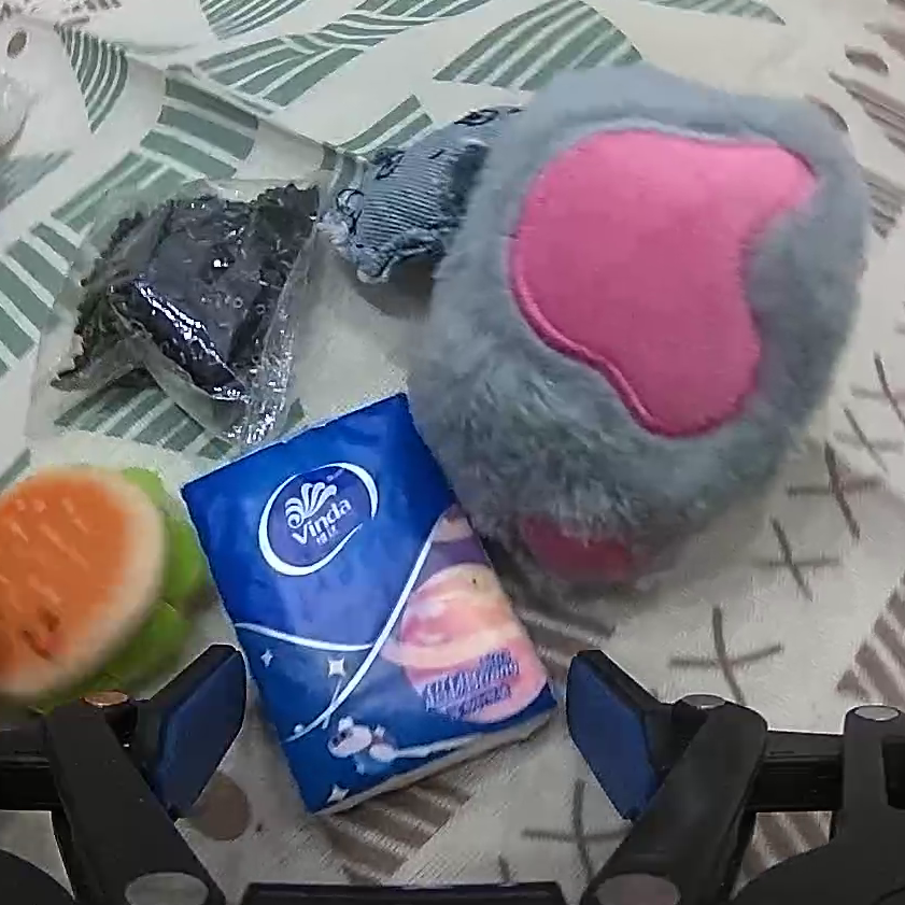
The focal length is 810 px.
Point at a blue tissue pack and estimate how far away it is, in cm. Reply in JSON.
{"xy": [390, 654], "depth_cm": 14.3}
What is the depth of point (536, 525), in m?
0.139
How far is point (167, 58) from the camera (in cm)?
26.8
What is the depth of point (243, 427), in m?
0.179
